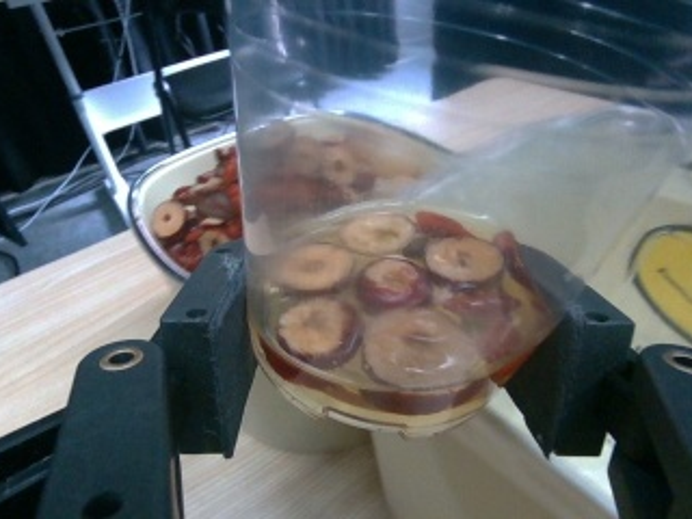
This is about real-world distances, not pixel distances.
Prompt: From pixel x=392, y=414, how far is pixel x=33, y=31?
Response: approx 199 centimetres

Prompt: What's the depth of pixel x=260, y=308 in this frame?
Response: About 8 centimetres from the camera.

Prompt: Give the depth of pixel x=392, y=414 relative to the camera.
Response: Close to 8 centimetres.

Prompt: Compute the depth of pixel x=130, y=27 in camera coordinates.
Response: 155 centimetres or so.

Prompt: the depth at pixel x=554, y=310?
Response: About 8 centimetres from the camera.

